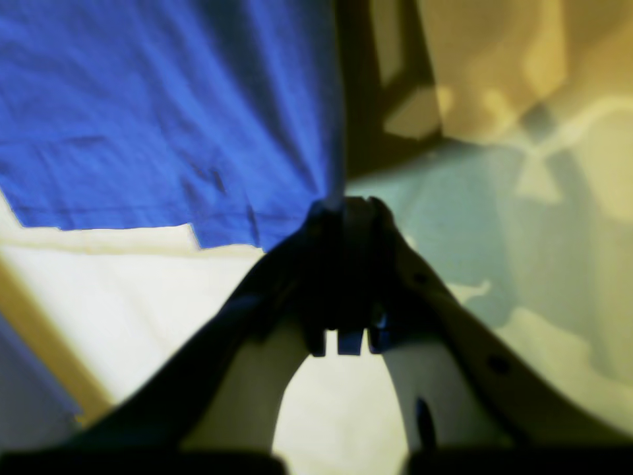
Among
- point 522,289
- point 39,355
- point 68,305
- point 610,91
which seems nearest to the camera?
point 610,91

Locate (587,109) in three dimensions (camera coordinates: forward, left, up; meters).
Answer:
(0.112, -0.090, 0.043)

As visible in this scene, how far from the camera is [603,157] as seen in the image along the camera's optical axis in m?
0.12

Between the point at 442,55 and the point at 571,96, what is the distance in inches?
1.77

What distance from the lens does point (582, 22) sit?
0.10m

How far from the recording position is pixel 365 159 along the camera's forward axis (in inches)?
6.19

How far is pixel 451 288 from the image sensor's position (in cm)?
17.1

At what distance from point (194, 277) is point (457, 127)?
191mm

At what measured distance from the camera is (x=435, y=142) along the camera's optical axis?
141 mm

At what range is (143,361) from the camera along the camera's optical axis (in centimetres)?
36.3

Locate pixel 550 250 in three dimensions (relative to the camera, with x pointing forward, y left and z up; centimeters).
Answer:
(14.1, -9.7, -0.5)

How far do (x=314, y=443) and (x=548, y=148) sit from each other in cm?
29.6

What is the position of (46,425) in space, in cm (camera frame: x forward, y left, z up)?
(58.5, 42.4, -29.7)

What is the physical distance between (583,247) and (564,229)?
0.037ft

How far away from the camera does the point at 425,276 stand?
0.273 ft

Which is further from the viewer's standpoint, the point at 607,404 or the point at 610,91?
the point at 607,404

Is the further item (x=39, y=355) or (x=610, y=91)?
(x=39, y=355)

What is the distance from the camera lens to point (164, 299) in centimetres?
28.2

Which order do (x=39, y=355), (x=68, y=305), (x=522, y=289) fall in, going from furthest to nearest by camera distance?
1. (x=39, y=355)
2. (x=68, y=305)
3. (x=522, y=289)

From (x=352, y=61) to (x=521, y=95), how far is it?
0.06 m

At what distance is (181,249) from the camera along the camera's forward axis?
0.24 meters

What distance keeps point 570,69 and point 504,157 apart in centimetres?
3.4

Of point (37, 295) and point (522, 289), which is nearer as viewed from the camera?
point (522, 289)
